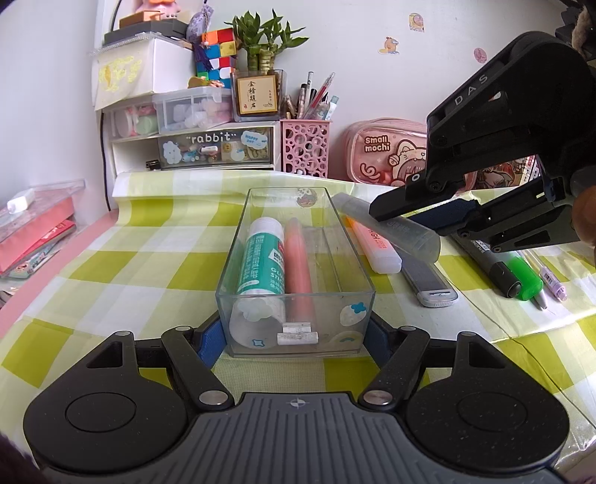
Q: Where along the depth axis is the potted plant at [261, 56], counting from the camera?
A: roughly 32.8 cm
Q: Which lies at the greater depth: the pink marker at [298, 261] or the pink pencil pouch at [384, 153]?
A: the pink pencil pouch
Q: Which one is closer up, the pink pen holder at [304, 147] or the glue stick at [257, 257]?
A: the glue stick
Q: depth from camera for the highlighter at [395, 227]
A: roughly 14.6 cm
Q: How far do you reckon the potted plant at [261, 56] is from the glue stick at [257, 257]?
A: roughly 32.7 cm
